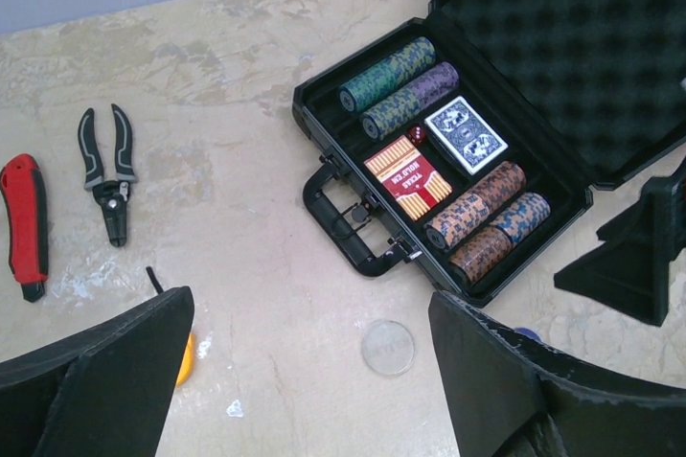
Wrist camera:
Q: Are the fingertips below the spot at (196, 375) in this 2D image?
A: No.
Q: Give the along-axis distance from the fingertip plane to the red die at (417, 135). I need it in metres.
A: Looks like 0.346m.
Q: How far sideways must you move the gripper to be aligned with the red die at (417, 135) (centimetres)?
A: Just about 11.3cm right.
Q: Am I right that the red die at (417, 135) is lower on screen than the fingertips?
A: No.
